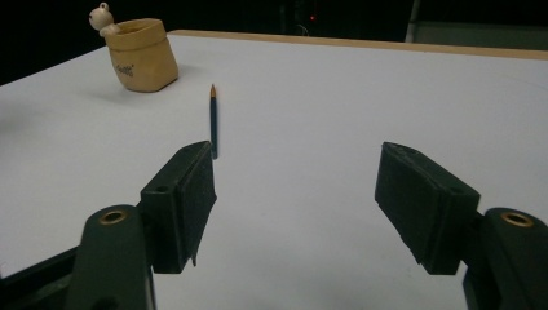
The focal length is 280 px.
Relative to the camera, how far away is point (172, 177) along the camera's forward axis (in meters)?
0.077

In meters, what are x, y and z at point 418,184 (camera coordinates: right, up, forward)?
(0.040, -0.008, 0.078)

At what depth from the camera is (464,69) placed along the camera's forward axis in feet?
1.048

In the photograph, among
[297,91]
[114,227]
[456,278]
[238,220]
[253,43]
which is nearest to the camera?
[114,227]

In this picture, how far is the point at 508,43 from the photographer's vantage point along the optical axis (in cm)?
125.9

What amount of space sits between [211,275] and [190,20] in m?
1.124

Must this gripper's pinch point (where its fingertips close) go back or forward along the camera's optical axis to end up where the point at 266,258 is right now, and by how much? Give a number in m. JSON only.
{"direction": "forward", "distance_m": 0.052}

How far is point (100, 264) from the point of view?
5.4cm

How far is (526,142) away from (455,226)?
211mm

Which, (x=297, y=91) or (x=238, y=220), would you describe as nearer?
(x=238, y=220)

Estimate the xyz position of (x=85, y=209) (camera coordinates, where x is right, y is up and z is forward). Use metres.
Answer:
(-0.144, -0.042, 0.213)

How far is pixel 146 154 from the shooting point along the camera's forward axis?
262 mm

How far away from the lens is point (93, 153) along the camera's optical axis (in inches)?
10.78

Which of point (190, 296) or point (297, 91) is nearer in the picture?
point (190, 296)

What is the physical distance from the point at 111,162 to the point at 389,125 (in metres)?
0.257

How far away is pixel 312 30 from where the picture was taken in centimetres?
181.5

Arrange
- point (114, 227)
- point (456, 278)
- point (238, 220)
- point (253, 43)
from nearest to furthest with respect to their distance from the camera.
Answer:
point (114, 227) < point (456, 278) < point (238, 220) < point (253, 43)

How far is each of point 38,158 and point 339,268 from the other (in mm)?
304

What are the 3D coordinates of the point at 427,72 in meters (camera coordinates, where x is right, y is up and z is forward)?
(0.178, 0.095, 0.324)

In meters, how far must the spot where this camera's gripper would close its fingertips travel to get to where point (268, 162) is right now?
0.122

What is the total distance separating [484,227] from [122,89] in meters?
0.433

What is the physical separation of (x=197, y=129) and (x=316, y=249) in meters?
0.179

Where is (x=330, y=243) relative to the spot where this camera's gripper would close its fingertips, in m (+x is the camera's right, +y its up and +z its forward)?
(0.025, -0.046, 0.055)

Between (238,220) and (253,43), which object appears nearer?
(238,220)

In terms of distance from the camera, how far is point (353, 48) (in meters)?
0.414

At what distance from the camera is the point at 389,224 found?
17.3 cm

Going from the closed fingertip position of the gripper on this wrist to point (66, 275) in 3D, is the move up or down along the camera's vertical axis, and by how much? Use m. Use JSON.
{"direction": "down", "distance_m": 0.021}
